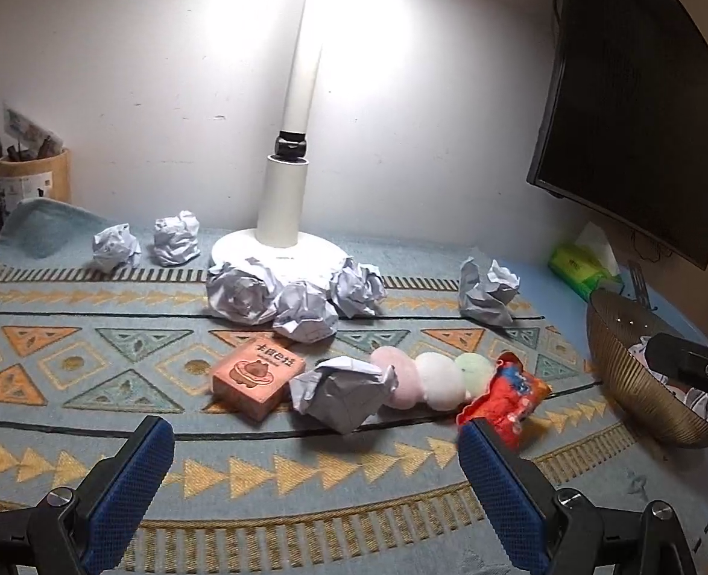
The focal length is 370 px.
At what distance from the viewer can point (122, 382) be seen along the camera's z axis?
214mm

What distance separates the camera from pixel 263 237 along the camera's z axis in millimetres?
411

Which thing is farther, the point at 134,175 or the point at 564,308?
the point at 564,308

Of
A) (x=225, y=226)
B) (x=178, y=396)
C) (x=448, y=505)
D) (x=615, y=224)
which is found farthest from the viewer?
(x=615, y=224)

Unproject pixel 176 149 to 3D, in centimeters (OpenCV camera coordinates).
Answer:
(-21.0, -17.3, 39.1)

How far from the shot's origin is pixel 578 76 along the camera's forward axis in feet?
1.239

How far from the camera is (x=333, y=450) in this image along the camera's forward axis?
215 millimetres

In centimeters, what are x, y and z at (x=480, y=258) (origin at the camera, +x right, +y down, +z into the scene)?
(20.2, -4.8, 56.8)

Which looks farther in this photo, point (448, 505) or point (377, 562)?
point (448, 505)

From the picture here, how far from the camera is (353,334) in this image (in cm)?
33.1

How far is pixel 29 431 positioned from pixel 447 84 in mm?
579

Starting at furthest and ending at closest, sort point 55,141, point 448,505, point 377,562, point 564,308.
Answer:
1. point 564,308
2. point 55,141
3. point 448,505
4. point 377,562

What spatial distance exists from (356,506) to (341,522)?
1.4cm

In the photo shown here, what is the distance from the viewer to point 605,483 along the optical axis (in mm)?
224

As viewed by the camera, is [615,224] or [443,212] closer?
[443,212]

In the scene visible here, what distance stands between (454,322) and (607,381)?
0.603ft

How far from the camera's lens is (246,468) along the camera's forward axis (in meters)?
0.188

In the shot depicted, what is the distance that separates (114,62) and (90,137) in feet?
0.323

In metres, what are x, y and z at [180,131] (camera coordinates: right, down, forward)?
(-0.202, -0.192, 0.383)

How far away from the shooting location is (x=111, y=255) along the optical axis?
0.302m

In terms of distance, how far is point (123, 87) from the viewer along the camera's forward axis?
33.1cm

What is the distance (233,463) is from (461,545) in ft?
0.469

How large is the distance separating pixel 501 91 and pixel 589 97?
0.449 ft
